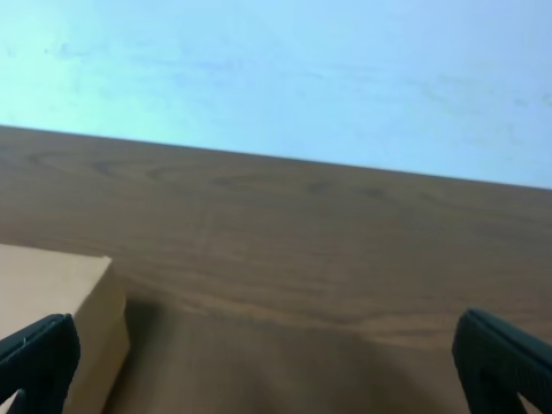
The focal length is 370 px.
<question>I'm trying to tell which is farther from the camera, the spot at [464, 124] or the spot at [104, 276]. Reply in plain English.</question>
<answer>Of the two, the spot at [464, 124] and the spot at [104, 276], the farther is the spot at [464, 124].</answer>
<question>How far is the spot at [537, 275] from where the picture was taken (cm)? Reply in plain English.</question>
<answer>Seen from the camera, the spot at [537, 275] lies at a depth of 43.4 cm.</answer>
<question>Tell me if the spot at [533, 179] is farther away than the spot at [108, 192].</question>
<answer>yes</answer>
